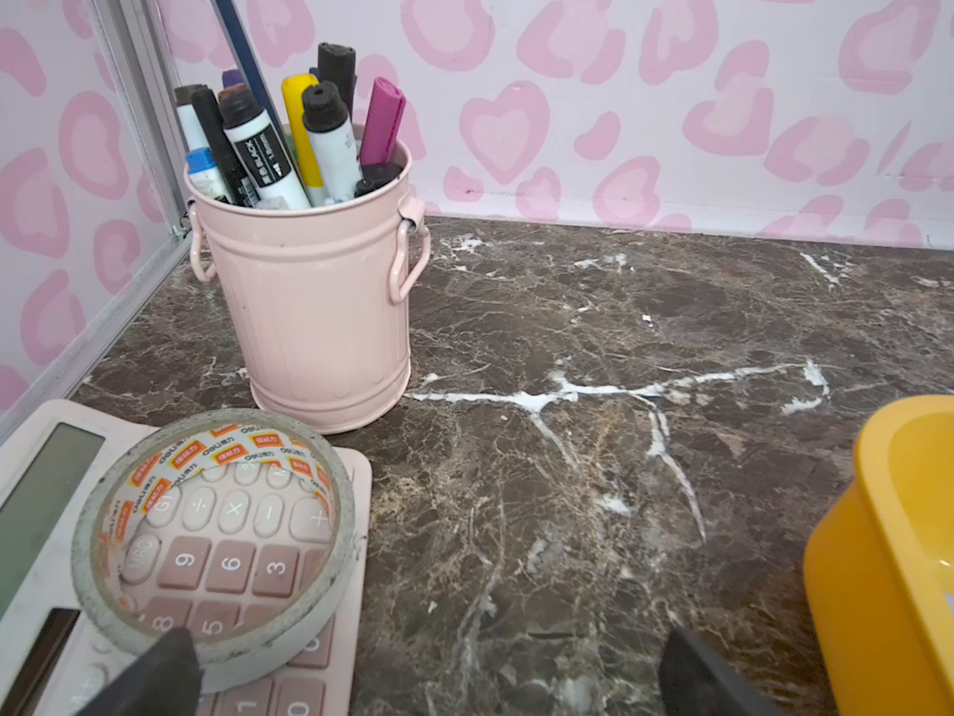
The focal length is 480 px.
Left of the end effector or right of it, where's the pink pen cup seen at (315,274)?
=> Left, as far as I can tell.
how much left or right till im lined up with the tape roll seen at (215,438)
Roughly is fine.
=> That's 9 cm left.
If we only count the gripper's forward direction, how far is the pink pen cup seen at (315,274) from the fingertips? Roughly is fine.
=> 13 cm ahead.
Which vertical adjustment, up or down in the camera picture, aims the jaws straight at the pink pen cup seen at (315,274)?
=> Up in the wrist-cam view.
